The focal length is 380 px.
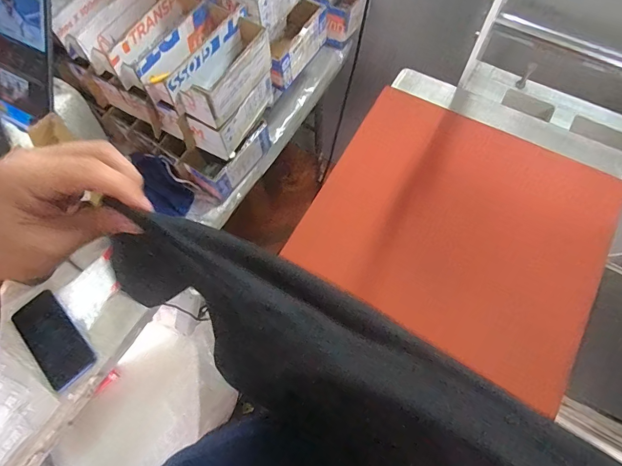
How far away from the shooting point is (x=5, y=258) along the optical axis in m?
0.243

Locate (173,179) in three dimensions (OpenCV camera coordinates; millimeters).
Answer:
(-256, -100, 710)

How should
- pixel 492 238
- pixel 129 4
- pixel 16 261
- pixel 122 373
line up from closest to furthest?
pixel 16 261, pixel 492 238, pixel 129 4, pixel 122 373

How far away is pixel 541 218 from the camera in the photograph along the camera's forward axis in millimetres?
578

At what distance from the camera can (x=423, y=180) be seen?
0.601 metres

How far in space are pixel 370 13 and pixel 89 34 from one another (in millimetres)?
648

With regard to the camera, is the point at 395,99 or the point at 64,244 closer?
the point at 64,244

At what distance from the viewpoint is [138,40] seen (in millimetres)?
602

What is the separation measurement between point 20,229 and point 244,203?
124.4 cm

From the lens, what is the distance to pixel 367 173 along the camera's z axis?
597 mm

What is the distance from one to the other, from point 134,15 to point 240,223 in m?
0.914

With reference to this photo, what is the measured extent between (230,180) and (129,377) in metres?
0.647

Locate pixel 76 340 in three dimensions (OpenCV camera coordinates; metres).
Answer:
(-0.396, 0.183, 0.636)

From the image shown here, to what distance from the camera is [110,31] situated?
62.8cm

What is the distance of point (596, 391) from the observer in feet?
1.872

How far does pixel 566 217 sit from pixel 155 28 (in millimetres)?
705

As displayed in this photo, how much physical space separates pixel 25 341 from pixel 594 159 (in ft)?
3.261

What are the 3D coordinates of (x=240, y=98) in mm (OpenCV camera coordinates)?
(-111, -213, 608)

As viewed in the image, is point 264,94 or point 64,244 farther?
point 264,94

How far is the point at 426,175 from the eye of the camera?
0.604 m

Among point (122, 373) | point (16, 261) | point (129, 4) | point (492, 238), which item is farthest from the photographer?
point (122, 373)

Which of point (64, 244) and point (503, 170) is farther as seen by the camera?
point (503, 170)

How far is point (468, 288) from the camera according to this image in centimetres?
53.6
